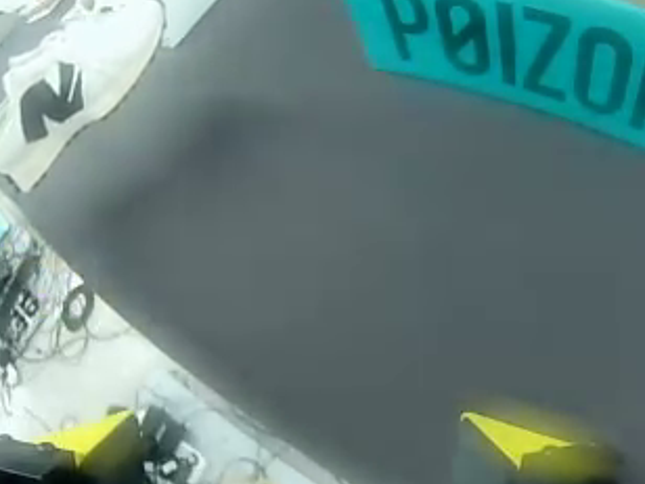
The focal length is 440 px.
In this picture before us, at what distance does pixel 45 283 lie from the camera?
5.701 ft

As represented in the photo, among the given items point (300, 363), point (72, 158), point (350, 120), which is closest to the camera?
point (300, 363)

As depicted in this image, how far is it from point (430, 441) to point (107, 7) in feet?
2.894

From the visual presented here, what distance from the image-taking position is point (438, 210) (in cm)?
39.9

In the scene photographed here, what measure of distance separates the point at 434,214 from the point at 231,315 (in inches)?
8.62

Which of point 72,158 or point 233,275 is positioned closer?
point 233,275

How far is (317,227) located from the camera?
0.436 m

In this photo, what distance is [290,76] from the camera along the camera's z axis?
54.7 centimetres

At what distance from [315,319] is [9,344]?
196.1 centimetres

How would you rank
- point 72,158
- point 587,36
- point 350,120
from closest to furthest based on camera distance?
point 587,36 < point 350,120 < point 72,158

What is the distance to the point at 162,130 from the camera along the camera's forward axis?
59.5cm

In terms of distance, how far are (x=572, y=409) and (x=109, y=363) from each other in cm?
152.5

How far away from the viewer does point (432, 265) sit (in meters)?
0.380

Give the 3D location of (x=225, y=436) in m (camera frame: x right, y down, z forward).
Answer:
(-0.251, 0.505, 1.052)

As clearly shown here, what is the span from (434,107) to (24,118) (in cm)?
45.2

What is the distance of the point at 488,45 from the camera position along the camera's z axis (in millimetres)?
366

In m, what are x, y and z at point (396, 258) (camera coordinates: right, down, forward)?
(0.067, 0.015, 0.393)

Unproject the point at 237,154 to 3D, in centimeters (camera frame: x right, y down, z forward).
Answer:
(-10.1, -10.6, 51.7)

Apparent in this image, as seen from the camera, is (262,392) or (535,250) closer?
(535,250)

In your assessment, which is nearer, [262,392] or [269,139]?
[262,392]

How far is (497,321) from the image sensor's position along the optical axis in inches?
13.38

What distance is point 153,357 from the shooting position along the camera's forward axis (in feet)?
4.470

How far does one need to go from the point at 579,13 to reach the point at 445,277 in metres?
0.253
